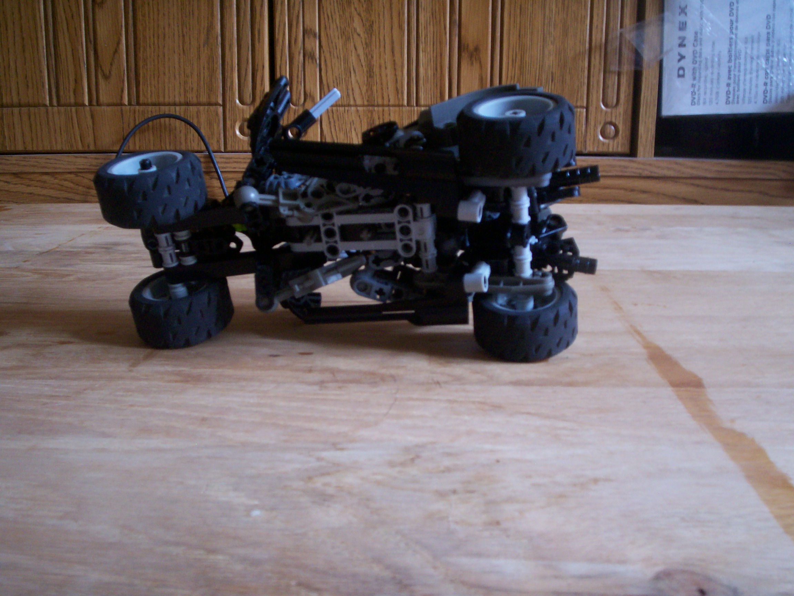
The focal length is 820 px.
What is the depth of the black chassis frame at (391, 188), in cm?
35.3
